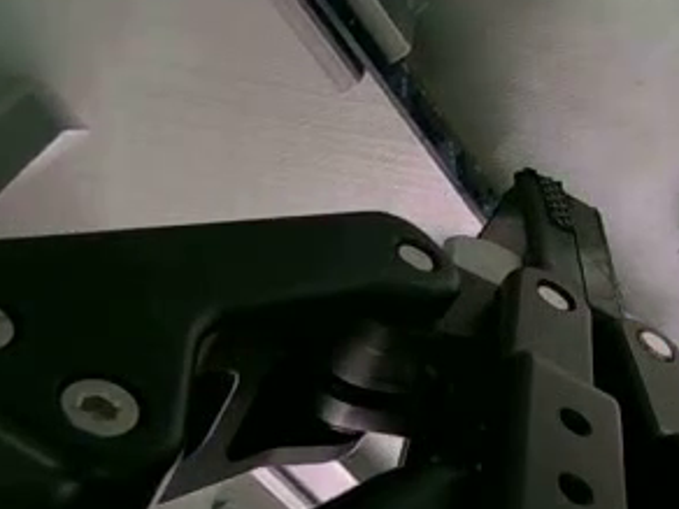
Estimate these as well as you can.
Question: Can you measure the surface at (268,498) to the surface at (394,10), in cm? No need to be exact. Digits only.
Answer: 14

Question: How much more distant than the surface at (91,461) is the surface at (291,477), in cm? No need to be exact. Digits only.
Answer: 17

Question: How much larger is the depth of the surface at (170,263) than that of the surface at (36,400), in cm? No need to be exact. Digits only.
Answer: 2

Question: Range to the surface at (394,10), in cm? No need to be exact. Digits only.
Answer: 16

